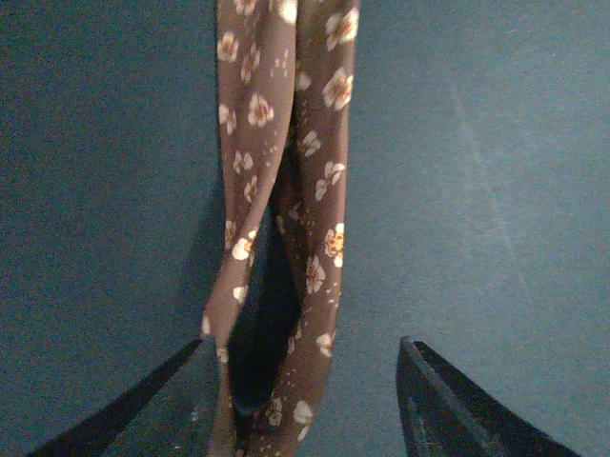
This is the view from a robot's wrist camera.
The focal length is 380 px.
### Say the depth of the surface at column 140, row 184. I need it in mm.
124mm.

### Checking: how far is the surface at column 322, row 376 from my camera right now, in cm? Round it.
10cm.

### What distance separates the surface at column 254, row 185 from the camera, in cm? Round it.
11cm.

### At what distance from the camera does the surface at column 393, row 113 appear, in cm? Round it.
12cm.

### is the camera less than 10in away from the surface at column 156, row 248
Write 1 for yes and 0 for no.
1

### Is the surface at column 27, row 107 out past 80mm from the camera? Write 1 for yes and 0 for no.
1

